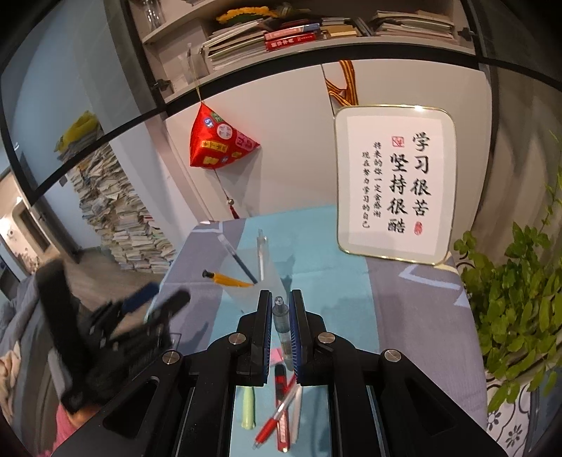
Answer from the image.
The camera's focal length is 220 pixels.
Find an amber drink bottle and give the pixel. not in the image
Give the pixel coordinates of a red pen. (278,418)
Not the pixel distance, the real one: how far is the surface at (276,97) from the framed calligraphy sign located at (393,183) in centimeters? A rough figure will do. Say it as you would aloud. forty centimetres
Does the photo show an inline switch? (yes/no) no
